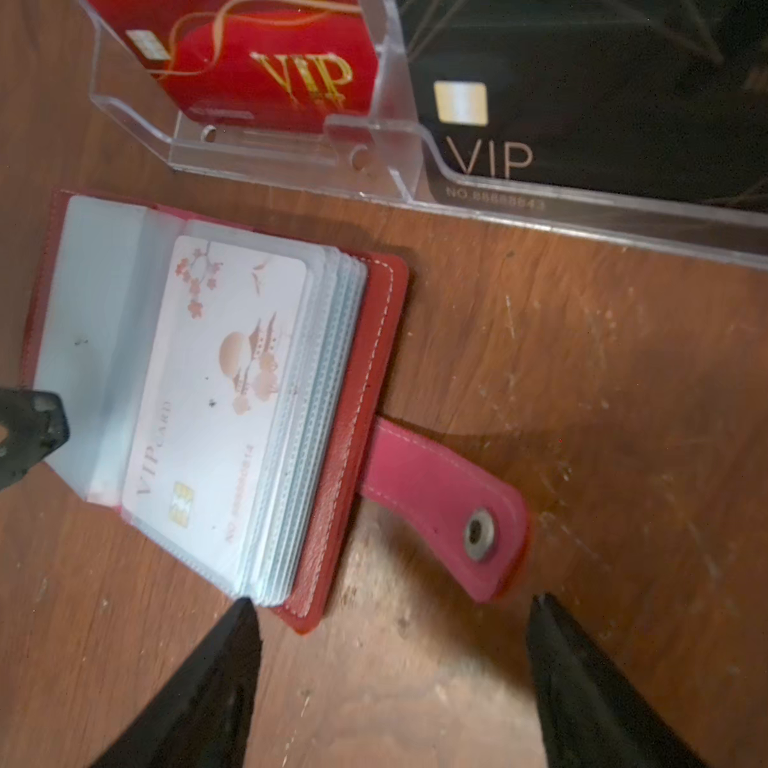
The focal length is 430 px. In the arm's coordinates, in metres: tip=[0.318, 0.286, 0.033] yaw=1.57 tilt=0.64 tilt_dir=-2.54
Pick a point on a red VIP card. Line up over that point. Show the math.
Red VIP card: at (271, 65)
Where the gripper would land: (426, 576)
Offset right in the image ≈ -0.034 m
Offset up in the image ≈ 0.128 m
Image right, in the arm's axes = (cos(yaw), sin(yaw)) = (cos(1.57), sin(1.57)) = (0.001, 1.000)
Image up, in the arm's axes = (-sin(yaw), cos(yaw)) = (-1.000, 0.001)
Move = offset right × image right + offset up × image up = -0.034 × (0.001, 1.000) + 0.128 × (-1.000, 0.001) = (-0.128, -0.034) m
New position = tip + move = (0.318, 0.286) + (-0.128, -0.034) = (0.190, 0.252) m
Length of the move = √((-0.128)² + (-0.034)²) = 0.132 m
Lined up before moving (within 0.02 m)? 0.132 ≥ 0.02, so no
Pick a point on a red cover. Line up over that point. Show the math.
Red cover: at (301, 612)
Where the gripper would land: (426, 576)
Offset right in the image ≈ -0.037 m
Offset up in the image ≈ -0.013 m
Image right, in the arm's axes = (cos(yaw), sin(yaw)) = (cos(1.57), sin(1.57)) = (0.001, 1.000)
Image up, in the arm's axes = (-sin(yaw), cos(yaw)) = (-1.000, 0.001)
Move = offset right × image right + offset up × image up = -0.037 × (0.001, 1.000) + (-0.013) × (-1.000, 0.001) = (0.013, -0.037) m
New position = tip + move = (0.318, 0.286) + (0.013, -0.037) = (0.331, 0.249) m
Length of the move = √(0.013² + (-0.037)²) = 0.039 m
Lined up before moving (within 0.02 m)? 0.039 ≥ 0.02, so no
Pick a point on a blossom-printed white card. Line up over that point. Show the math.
Blossom-printed white card: at (224, 334)
Where the gripper would land: (426, 576)
Offset right in the image ≈ -0.057 m
Offset up in the image ≈ 0.063 m
Image right, in the arm's axes = (cos(yaw), sin(yaw)) = (cos(1.57), sin(1.57)) = (0.001, 1.000)
Image up, in the arm's axes = (-sin(yaw), cos(yaw)) = (-1.000, 0.001)
Move = offset right × image right + offset up × image up = -0.057 × (0.001, 1.000) + 0.063 × (-1.000, 0.001) = (-0.063, -0.057) m
New position = tip + move = (0.318, 0.286) + (-0.063, -0.057) = (0.255, 0.229) m
Length of the move = √((-0.063)² + (-0.057)²) = 0.085 m
Lined up before moving (within 0.02 m)? 0.085 ≥ 0.02, so no
